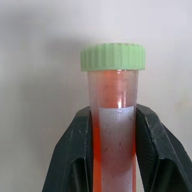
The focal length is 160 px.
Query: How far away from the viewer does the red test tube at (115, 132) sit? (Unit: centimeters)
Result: 7.7 centimeters.
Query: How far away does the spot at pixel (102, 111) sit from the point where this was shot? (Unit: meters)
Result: 0.077 meters.
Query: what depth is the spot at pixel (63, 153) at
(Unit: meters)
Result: 0.061 meters.
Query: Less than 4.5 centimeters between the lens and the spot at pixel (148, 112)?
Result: No.
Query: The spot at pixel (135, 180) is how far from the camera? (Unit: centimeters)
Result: 9.1 centimeters.
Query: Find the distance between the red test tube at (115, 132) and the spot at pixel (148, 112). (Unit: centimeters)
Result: 2.0 centimeters.
